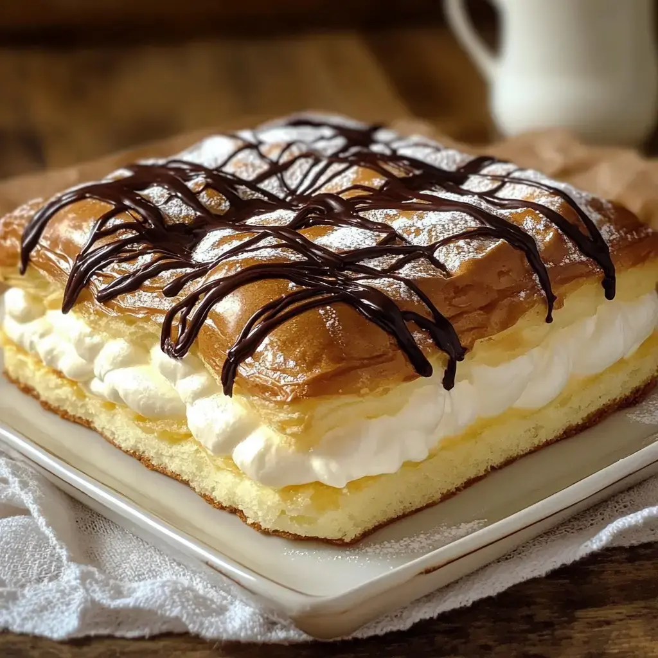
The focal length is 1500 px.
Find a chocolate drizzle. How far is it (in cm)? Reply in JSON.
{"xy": [311, 256], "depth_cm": 49.1}
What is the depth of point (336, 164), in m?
0.59
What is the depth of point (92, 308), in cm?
51.9
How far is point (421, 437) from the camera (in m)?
0.48
